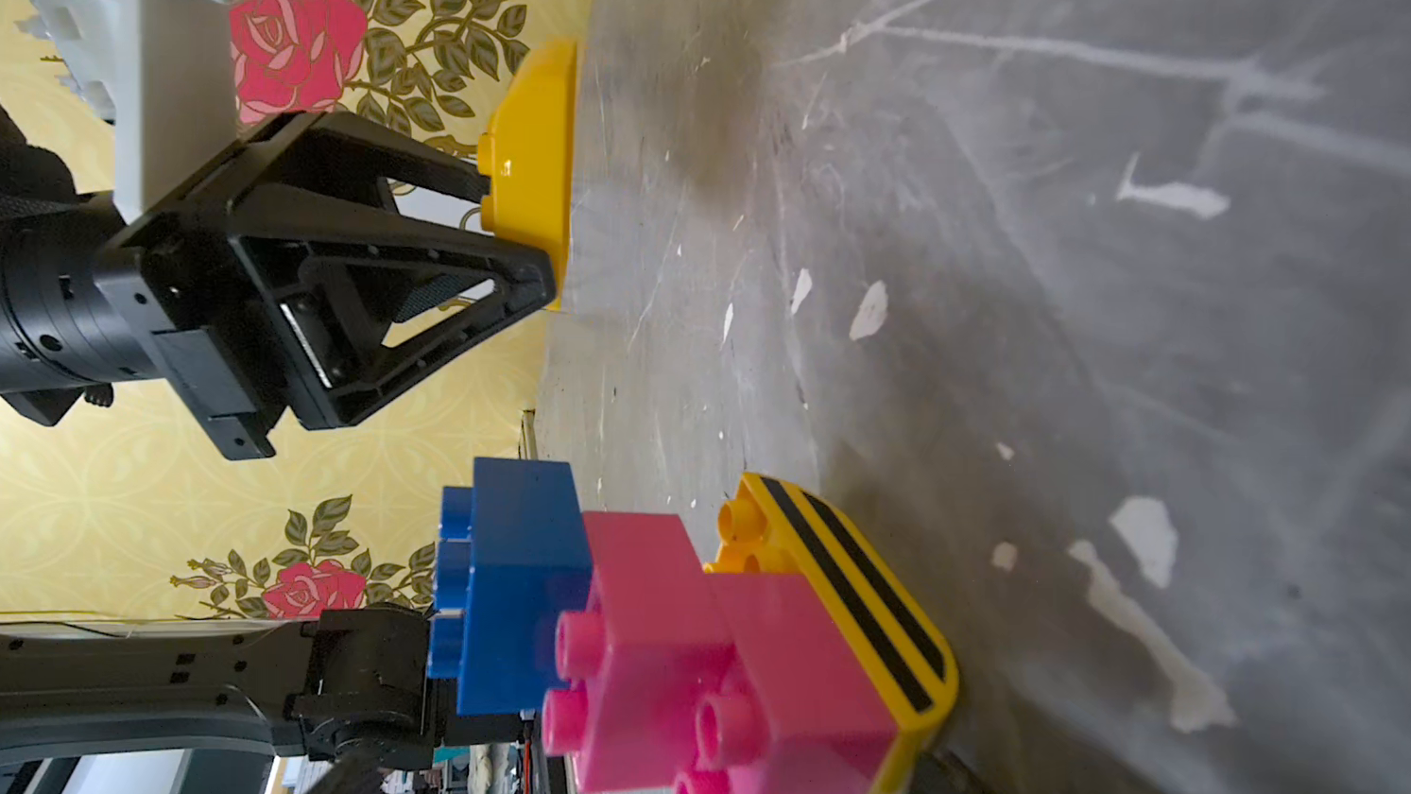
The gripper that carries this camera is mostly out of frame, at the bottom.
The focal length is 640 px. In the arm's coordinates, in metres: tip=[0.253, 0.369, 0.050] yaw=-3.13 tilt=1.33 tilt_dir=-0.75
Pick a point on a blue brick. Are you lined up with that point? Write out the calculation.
Blue brick: at (529, 582)
Spot straight below the gripper: (639, 787)
Error right in the picture: about 0.001 m
Error up in the picture: about 0.027 m
Picture right, in the arm's axes = (cos(yaw), sin(yaw)) = (cos(-3.13), sin(-3.13)) = (-1.000, -0.012)
Picture up, in the arm's axes = (-sin(yaw), cos(yaw)) = (0.012, -1.000)
Move = error right * picture right + error up * picture up = 0.001 * (-1.000, -0.012) + 0.027 * (0.012, -1.000) = (-0.001, -0.027) m
Goal = tip + move = (0.253, 0.369) + (-0.001, -0.027) = (0.252, 0.342) m
Distance to move = sqrt((-0.001)^2 + (-0.027)^2) = 0.027 m
Lined up (within 0.02 m)? 0.027 >= 0.02, so no
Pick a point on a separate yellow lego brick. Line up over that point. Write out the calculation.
Separate yellow lego brick: at (787, 531)
Spot straight below the gripper: (639, 787)
Error right in the picture: about -0.001 m
Error up in the picture: about 0.036 m
Picture right, in the arm's axes = (cos(yaw), sin(yaw)) = (cos(-3.13), sin(-3.13)) = (-1.000, -0.012)
Picture up, in the arm's axes = (-sin(yaw), cos(yaw)) = (0.012, -1.000)
Move = error right * picture right + error up * picture up = -0.001 * (-1.000, -0.012) + 0.036 * (0.012, -1.000) = (0.001, -0.036) m
Goal = tip + move = (0.253, 0.369) + (0.001, -0.036) = (0.254, 0.333) m
Distance to move = sqrt(0.001^2 + (-0.036)^2) = 0.036 m
Already lined up (within 0.02 m)? 0.036 >= 0.02, so no
